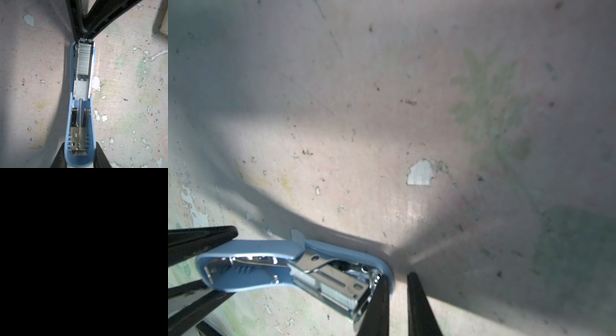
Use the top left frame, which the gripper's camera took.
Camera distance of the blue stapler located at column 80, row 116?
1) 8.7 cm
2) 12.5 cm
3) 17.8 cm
1
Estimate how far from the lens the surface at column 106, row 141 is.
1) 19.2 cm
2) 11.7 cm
2
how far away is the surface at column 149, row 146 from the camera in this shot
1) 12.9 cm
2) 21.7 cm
1
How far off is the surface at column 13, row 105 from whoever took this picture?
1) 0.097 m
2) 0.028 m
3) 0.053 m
1
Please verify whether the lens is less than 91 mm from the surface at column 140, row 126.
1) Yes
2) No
2
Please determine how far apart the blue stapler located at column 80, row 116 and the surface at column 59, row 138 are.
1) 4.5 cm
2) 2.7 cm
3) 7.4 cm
1
